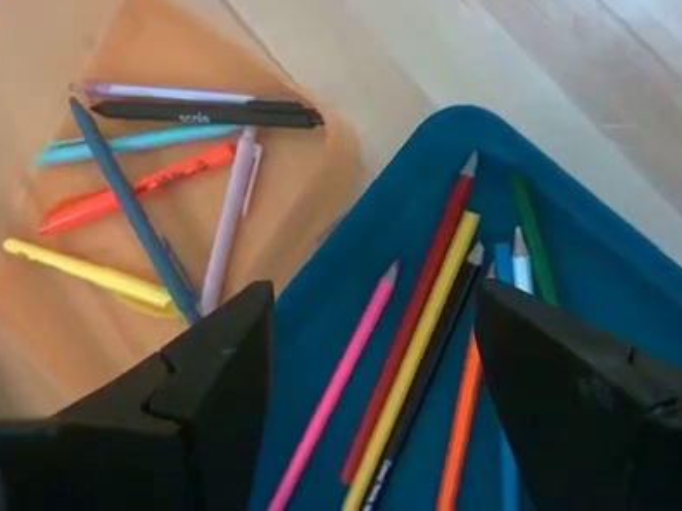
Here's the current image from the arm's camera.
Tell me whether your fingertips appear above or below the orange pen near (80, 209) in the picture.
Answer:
below
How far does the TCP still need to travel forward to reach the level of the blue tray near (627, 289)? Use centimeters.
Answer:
11.0 centimeters
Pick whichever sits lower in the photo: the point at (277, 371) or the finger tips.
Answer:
the point at (277, 371)
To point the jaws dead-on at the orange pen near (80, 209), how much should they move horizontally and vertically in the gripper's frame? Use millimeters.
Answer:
left 153 millimeters / down 64 millimeters
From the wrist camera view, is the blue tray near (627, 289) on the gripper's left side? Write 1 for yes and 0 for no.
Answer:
0
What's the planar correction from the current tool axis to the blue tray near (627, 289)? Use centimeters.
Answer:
right 11.8 centimeters / down 6.0 centimeters
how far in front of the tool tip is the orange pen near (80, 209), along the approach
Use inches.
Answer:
8.4 inches
